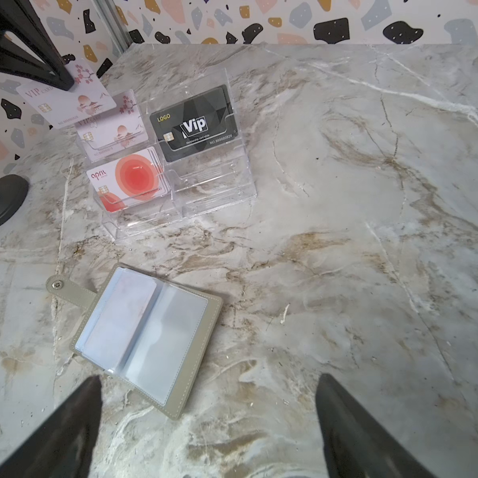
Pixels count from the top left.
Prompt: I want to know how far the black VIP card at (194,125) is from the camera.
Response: Roughly 12.2 inches.

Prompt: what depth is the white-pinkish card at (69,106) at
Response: Roughly 11.5 inches.

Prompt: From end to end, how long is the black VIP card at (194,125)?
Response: Roughly 3.6 inches.

